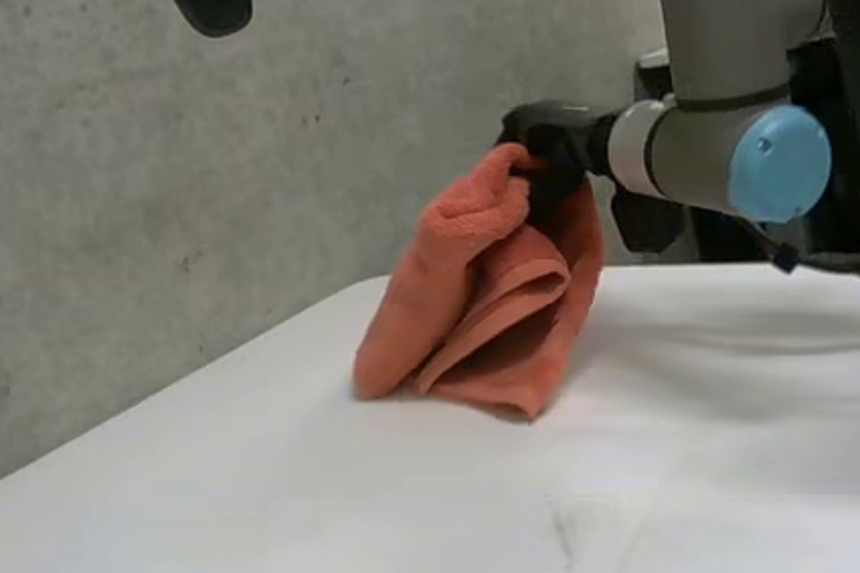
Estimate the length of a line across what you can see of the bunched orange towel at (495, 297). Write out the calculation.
True size ≈ 14.4 cm
Edges: (405, 254), (578, 338)
Size in the image = √((578 − 405)² + (338 − 254)²) = 192 px
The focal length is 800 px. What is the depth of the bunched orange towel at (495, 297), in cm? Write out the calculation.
Depth = focal length × true size ÷ size in the image = 800 × 14.4 ÷ 192 = 60.0 cm
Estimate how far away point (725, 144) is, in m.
0.457
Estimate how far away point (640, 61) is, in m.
1.827
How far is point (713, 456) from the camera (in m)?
0.459
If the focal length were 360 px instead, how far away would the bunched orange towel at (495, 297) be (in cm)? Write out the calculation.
Depth = focal length × true size ÷ size in the image = 360 × 14.4 ÷ 192 = 27.0 cm
